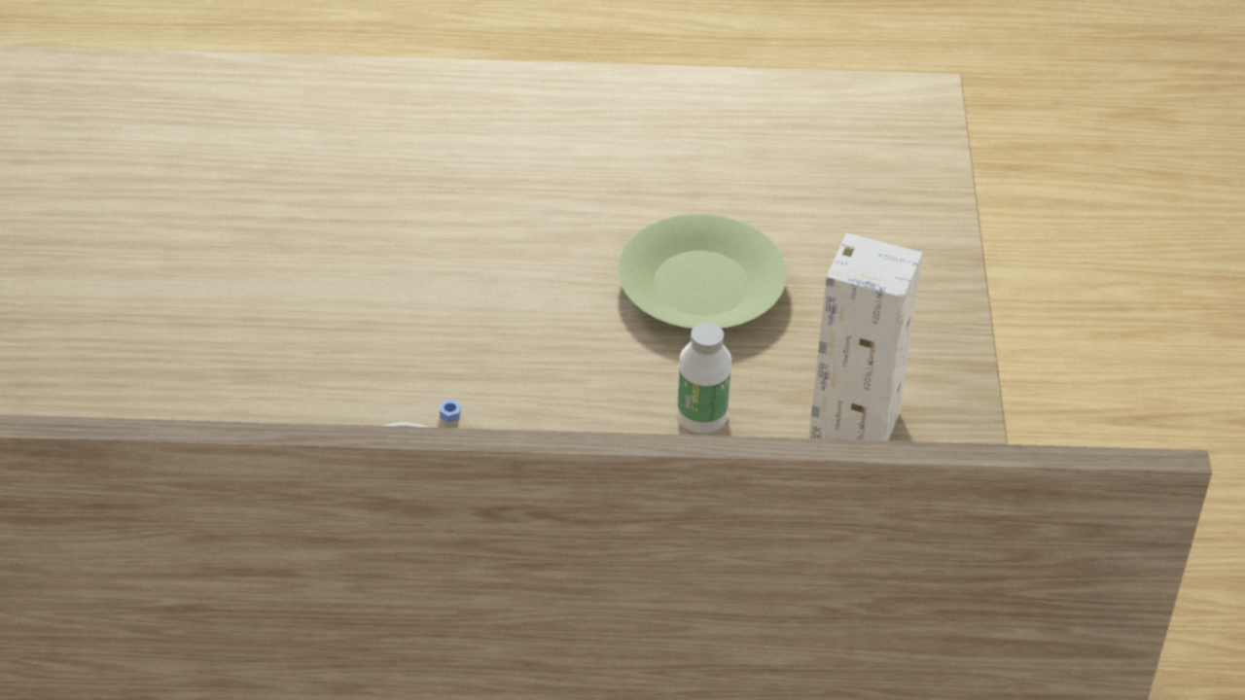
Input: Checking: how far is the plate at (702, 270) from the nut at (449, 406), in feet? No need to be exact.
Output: 1 ft
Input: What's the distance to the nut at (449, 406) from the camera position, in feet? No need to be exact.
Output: 8 ft
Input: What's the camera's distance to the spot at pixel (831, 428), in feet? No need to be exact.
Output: 8 ft
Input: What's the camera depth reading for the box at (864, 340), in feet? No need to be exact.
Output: 7 ft
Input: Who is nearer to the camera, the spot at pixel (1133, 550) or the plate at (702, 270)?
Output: the spot at pixel (1133, 550)
